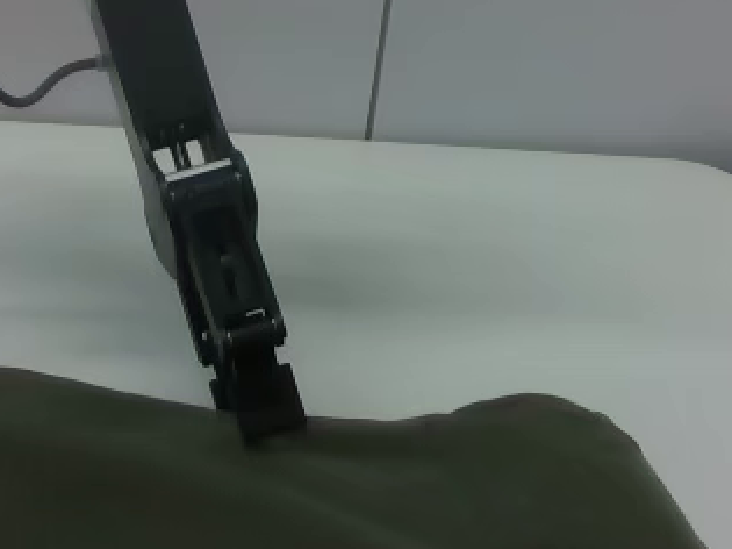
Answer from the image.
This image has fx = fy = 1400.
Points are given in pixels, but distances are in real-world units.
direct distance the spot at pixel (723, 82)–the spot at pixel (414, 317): 34.0 centimeters
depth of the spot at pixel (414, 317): 56.0 centimeters
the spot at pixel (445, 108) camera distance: 77.5 centimeters
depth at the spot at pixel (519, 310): 58.2 centimeters
